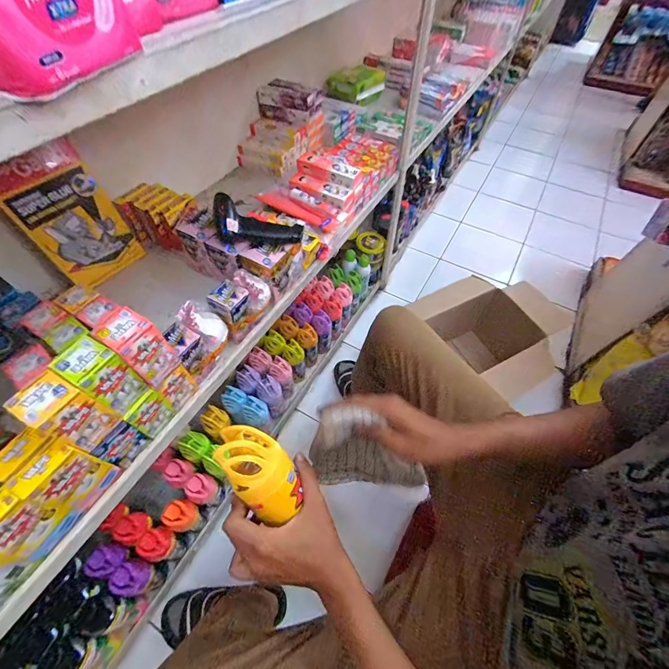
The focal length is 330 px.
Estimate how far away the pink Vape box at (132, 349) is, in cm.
42.7
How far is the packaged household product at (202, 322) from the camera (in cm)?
53.2
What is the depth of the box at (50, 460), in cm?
40.8
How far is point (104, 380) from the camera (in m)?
0.382
